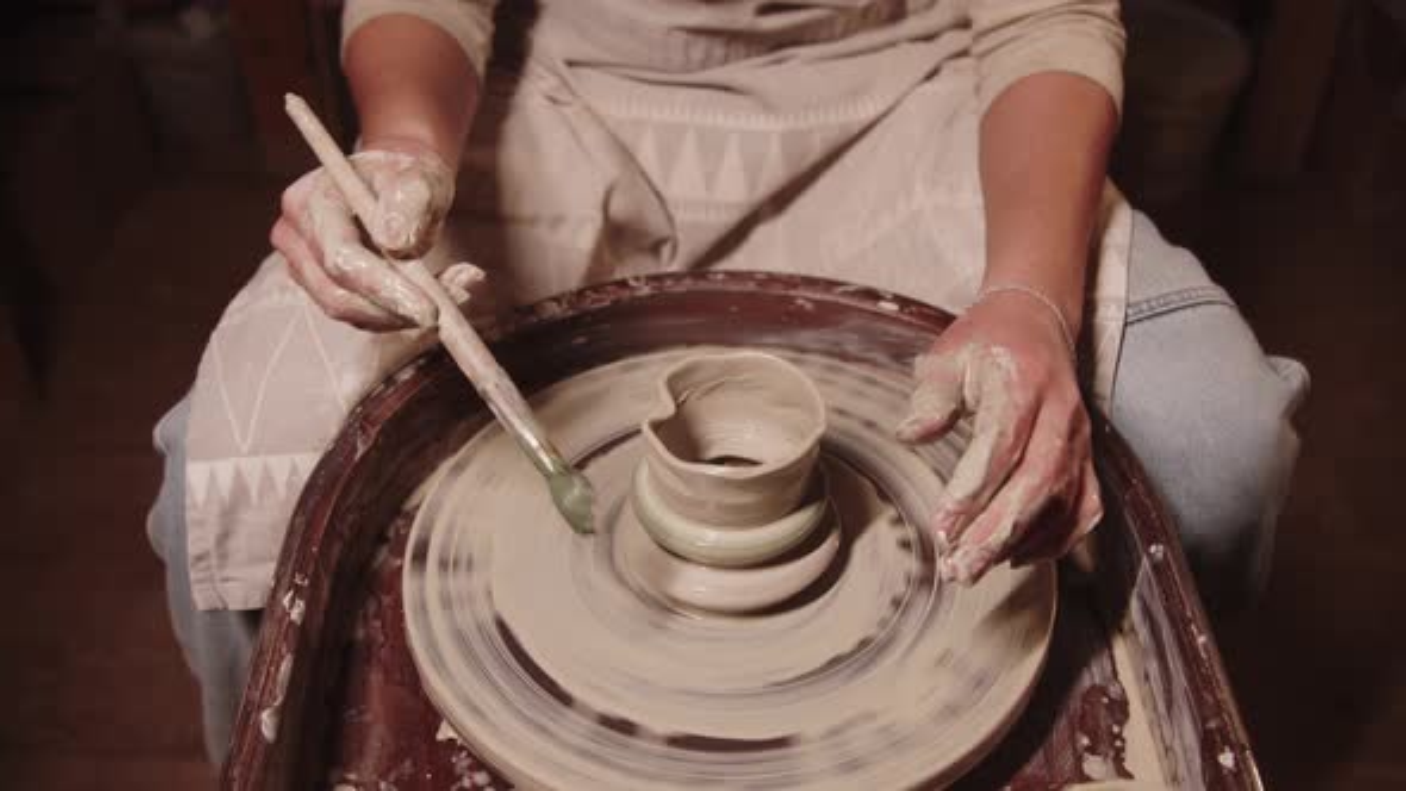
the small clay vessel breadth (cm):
9.5
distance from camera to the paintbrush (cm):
103.8
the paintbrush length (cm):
26.8
